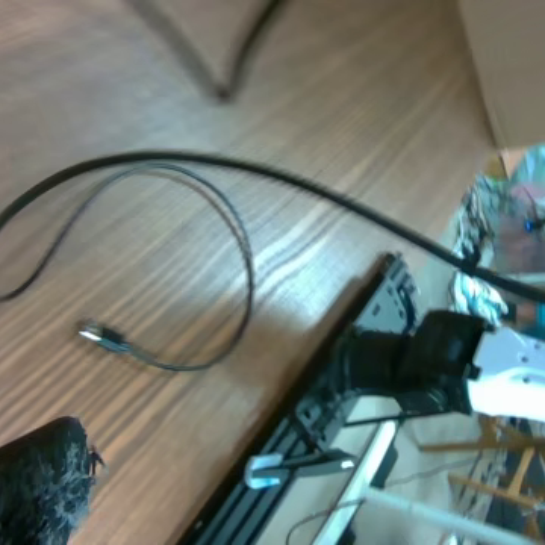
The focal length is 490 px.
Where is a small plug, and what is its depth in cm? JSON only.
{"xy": [103, 335], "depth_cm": 34.4}
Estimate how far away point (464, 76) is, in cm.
75.5
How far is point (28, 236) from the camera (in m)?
0.308
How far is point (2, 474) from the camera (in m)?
0.070
